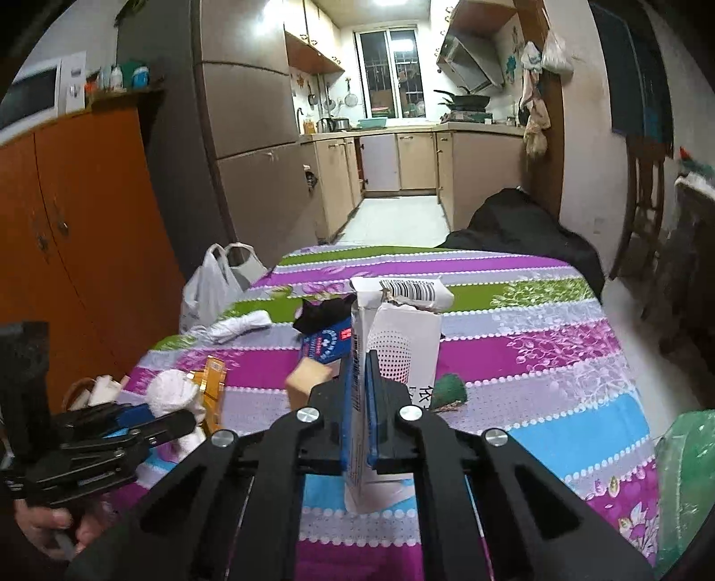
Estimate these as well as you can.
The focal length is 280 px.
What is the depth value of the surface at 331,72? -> Roughly 246.6 cm from the viewpoint.
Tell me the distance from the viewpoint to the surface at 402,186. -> Roughly 288.1 cm from the viewpoint.
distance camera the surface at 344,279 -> Approximately 44.2 cm.
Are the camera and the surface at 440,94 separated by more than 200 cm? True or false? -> true
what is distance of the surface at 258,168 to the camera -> Depth: 86.7 cm.
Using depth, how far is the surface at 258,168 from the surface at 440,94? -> About 284.9 cm, straight-line.
